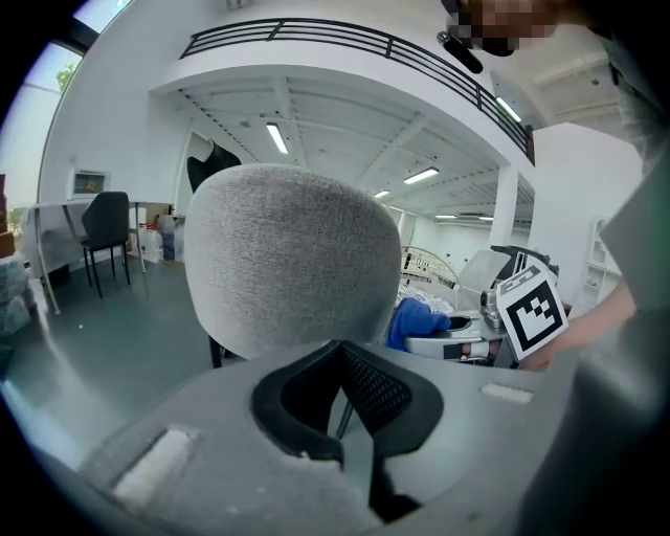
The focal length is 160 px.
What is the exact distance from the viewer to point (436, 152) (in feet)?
7.351

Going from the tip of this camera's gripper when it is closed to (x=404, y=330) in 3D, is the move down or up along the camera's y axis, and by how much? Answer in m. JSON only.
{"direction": "down", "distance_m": 0.030}

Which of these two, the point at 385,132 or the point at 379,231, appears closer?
the point at 379,231

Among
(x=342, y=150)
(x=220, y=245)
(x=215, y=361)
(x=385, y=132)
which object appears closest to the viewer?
(x=220, y=245)

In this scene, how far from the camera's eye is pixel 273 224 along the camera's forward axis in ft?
0.412

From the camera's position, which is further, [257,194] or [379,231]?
[379,231]

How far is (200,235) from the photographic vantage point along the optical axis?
0.137 metres

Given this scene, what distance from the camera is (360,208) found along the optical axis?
133mm

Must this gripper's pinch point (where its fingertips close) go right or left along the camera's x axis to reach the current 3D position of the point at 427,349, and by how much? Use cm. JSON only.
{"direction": "right", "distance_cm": 10.3}

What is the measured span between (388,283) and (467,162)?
11.828ft

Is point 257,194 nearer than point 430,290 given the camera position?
Yes

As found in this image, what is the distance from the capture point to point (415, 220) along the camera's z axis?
670.0cm

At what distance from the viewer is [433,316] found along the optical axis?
17.2cm

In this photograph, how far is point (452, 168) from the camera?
2.521 m

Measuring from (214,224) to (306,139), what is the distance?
3.993 meters

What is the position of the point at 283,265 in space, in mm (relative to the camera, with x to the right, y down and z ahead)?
(-50, -1, 142)

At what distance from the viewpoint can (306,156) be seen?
3.842m

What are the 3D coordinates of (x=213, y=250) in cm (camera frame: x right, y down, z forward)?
(-12.8, -1.6, 14.0)

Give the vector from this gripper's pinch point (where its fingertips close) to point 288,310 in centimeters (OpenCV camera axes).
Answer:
(-6.1, -0.5, 5.6)

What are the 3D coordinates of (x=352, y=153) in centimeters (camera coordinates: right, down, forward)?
(36.1, -264.4, 324.3)

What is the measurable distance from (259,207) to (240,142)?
5.254m

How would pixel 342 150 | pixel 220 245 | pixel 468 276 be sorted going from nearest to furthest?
pixel 220 245 < pixel 468 276 < pixel 342 150

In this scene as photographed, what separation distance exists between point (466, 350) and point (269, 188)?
0.837 feet

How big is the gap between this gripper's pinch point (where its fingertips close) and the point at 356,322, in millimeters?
95

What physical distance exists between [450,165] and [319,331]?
3.886 m

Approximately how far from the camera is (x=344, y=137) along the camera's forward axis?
263.0 cm

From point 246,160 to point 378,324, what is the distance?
6.055 meters
